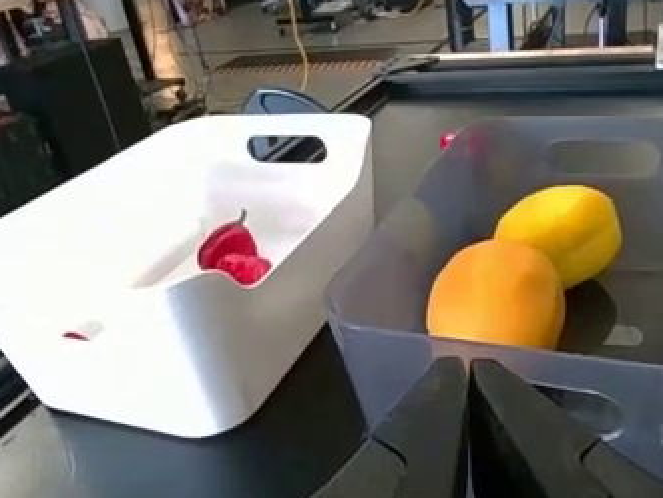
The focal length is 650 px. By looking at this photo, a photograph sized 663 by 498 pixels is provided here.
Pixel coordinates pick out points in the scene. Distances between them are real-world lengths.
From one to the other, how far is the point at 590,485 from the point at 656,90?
24.02 inches

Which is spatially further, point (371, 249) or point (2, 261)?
point (2, 261)

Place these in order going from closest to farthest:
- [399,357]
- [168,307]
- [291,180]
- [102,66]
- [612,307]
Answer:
[399,357] → [168,307] → [612,307] → [291,180] → [102,66]

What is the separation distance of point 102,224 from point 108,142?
10.833 feet

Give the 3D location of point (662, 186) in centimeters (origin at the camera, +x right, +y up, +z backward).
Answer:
(16.6, 3.2, -30.8)

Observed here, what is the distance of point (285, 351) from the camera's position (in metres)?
0.31

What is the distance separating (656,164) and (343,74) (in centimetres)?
380.2

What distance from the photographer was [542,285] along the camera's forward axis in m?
0.24

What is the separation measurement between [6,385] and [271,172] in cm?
18.6

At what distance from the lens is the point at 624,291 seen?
31.1 centimetres

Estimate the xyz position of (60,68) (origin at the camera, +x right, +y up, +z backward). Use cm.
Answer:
(-125.5, 84.1, -323.6)

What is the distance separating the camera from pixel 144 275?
0.40 meters

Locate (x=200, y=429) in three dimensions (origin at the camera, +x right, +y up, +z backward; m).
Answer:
(-0.055, -0.076, -0.278)

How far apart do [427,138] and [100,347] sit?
1.230ft

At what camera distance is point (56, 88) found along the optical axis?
323.6cm

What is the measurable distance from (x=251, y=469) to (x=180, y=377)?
1.82 inches

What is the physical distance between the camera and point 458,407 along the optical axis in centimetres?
8.1

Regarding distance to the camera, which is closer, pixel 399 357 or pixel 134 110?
pixel 399 357

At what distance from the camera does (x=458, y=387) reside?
0.291ft

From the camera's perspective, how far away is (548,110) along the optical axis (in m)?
0.58

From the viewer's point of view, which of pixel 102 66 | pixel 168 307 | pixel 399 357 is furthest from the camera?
pixel 102 66

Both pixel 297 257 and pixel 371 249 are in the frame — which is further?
pixel 297 257

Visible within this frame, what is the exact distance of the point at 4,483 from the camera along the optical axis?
0.927ft
